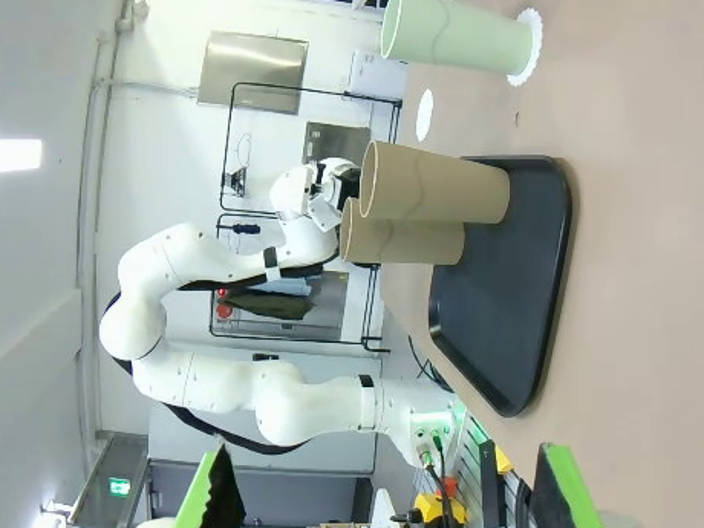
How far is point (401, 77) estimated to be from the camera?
4.16 metres

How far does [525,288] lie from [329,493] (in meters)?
4.90

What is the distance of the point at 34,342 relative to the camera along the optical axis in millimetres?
3166

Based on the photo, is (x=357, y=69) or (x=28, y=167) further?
(x=357, y=69)

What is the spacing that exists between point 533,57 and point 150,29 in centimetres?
421.4

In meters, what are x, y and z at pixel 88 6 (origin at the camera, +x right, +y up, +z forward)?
(-1.836, 1.804, 3.284)

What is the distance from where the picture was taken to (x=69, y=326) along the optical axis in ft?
12.30

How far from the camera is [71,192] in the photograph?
11.932 feet

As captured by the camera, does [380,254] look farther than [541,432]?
Yes

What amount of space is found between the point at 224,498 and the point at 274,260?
91.9cm

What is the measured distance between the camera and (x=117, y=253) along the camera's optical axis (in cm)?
416.5

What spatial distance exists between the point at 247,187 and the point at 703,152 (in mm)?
4071

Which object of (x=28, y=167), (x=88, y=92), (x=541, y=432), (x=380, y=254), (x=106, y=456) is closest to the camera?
(x=541, y=432)

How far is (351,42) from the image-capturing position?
4189 mm

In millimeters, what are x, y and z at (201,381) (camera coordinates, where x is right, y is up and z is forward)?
(-279, -213, 980)

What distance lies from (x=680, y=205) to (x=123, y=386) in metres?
4.83

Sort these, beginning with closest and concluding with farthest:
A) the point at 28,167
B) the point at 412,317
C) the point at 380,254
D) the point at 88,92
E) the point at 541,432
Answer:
the point at 541,432 → the point at 380,254 → the point at 412,317 → the point at 28,167 → the point at 88,92

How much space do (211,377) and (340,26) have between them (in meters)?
3.81

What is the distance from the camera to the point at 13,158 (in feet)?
8.96

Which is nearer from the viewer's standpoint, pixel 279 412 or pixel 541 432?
pixel 541 432

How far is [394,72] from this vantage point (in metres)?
4.15

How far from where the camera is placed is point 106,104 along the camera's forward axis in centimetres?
394.4

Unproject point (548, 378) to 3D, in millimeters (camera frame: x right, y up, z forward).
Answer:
(180, -104, 480)
